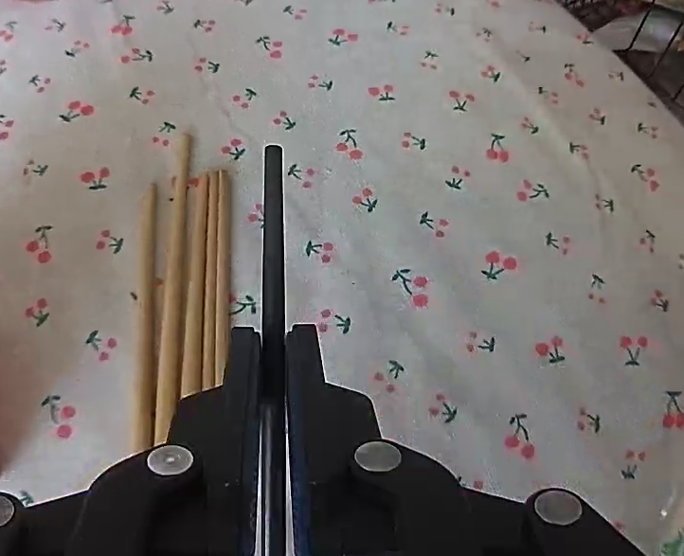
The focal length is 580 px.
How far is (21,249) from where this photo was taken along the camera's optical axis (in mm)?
228

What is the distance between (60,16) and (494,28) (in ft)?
0.87

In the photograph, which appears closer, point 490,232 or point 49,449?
point 49,449

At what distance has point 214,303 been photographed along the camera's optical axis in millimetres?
227

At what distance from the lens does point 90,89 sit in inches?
10.67

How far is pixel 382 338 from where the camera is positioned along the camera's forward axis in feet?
0.76

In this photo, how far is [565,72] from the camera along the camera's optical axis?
316 mm

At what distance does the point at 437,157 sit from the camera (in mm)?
276

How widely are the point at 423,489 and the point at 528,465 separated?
0.516ft

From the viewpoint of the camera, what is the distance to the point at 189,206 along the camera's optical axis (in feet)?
0.82

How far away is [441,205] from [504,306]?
0.06 meters

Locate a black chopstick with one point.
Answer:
(272, 221)

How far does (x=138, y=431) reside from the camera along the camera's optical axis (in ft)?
0.65

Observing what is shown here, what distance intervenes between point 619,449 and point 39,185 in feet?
0.93

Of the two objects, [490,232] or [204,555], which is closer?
[204,555]

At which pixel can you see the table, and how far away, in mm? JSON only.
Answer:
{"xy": [482, 87], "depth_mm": 302}

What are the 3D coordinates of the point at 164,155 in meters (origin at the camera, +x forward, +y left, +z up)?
(0.259, 0.083, 0.057)

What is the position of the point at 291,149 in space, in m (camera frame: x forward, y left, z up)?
(0.270, 0.024, 0.061)

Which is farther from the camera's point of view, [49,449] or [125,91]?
[125,91]
